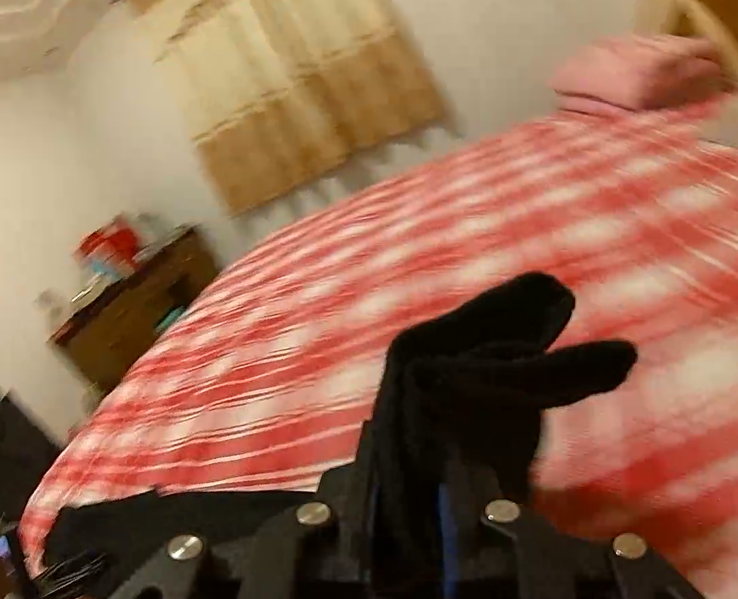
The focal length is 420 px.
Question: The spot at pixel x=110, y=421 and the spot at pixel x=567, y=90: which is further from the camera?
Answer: The spot at pixel x=567, y=90.

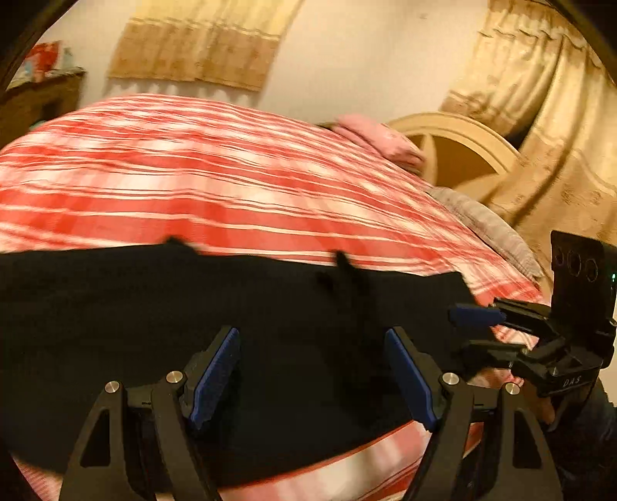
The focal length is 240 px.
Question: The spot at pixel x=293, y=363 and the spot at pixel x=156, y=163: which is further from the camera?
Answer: The spot at pixel x=156, y=163.

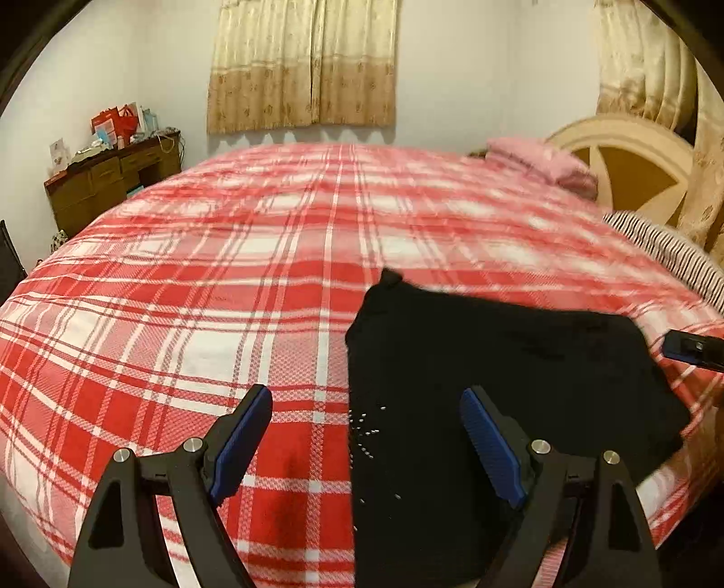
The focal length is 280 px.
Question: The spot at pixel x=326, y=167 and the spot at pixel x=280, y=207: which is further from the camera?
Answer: The spot at pixel x=326, y=167.

